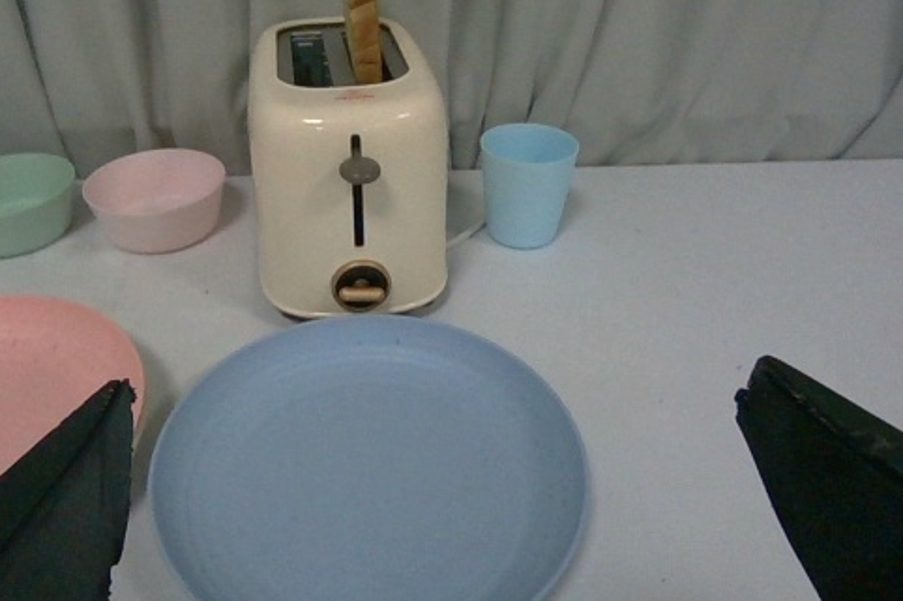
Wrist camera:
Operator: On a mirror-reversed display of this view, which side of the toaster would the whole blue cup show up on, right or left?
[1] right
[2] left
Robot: 2
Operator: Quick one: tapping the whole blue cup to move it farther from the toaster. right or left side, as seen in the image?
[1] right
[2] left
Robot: 2
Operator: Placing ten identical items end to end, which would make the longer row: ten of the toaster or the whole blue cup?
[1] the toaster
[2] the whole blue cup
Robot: 1
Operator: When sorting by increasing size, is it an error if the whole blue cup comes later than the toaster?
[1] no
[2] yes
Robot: 2
